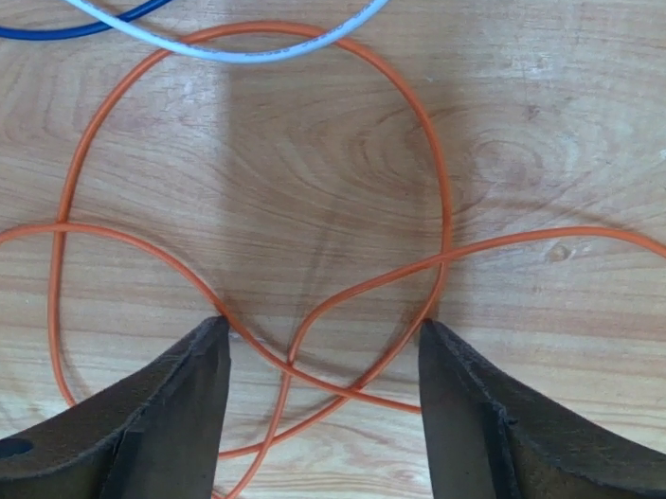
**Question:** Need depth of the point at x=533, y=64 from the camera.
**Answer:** 12.4 centimetres.

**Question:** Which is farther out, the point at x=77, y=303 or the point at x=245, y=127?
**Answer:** The point at x=77, y=303.

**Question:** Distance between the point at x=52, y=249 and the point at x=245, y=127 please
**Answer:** 5.6 centimetres.

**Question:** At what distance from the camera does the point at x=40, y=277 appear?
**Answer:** 14.8 centimetres.

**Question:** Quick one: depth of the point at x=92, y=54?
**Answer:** 12.5 centimetres.

